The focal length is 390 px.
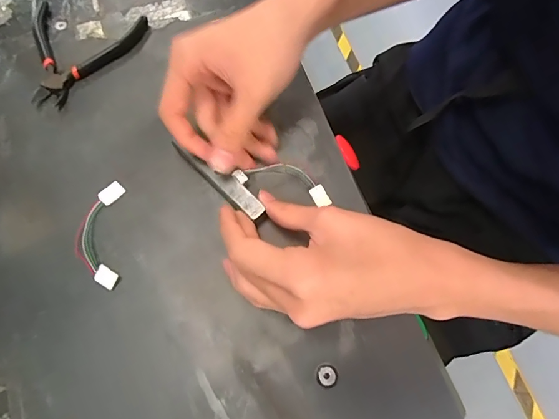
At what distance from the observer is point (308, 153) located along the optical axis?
325 mm

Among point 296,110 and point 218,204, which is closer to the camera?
point 218,204

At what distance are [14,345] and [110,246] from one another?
9.0 centimetres

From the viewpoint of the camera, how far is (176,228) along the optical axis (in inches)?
11.65

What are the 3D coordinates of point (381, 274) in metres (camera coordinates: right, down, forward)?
(0.060, 0.038, 0.228)

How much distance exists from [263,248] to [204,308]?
0.254ft

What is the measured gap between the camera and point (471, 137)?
42.3cm

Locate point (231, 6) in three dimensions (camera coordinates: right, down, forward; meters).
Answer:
(-0.047, -0.202, 0.386)

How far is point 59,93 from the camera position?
1.118ft

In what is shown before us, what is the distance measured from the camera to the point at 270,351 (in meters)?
0.261

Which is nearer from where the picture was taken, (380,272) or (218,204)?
(380,272)

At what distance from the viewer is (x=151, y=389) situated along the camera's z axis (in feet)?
0.836

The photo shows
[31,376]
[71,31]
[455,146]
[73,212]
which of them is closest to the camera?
[31,376]

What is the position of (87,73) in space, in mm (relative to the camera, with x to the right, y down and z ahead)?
(-175, -124, 353)

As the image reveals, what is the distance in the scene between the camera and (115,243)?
29.0cm

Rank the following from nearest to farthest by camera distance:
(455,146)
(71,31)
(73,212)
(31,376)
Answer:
(31,376)
(73,212)
(71,31)
(455,146)

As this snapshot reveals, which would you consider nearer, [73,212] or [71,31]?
[73,212]

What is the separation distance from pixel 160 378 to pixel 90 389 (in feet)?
0.151

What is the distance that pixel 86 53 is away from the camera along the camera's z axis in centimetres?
35.9

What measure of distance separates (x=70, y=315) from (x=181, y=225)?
3.88 inches

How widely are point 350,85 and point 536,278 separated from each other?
1.215 feet

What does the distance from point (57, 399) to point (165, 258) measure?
0.112 metres

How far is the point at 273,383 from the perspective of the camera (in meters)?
0.253
